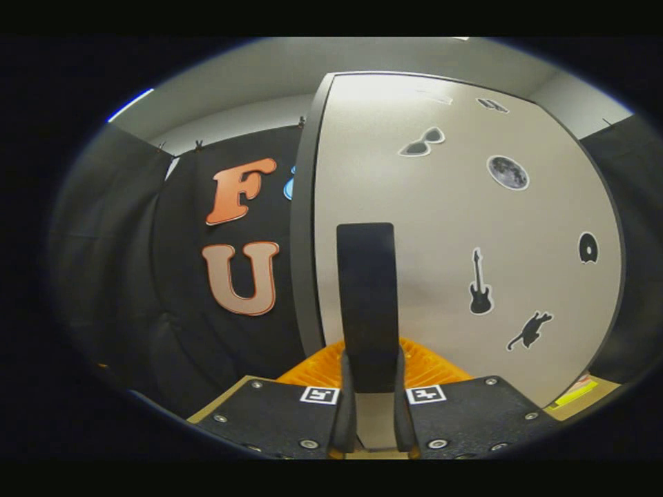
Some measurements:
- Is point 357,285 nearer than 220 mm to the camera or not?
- Yes
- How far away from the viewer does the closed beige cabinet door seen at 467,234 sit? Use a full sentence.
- The range from the camera to the closed beige cabinet door seen at 467,234 is 14.8 cm.
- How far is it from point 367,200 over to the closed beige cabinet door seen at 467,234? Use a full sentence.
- Point 367,200 and the closed beige cabinet door seen at 467,234 are 8.5 cm apart.
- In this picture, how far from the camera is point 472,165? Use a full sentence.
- Point 472,165 has a depth from the camera of 15.5 cm.
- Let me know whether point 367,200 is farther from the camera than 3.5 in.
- Yes
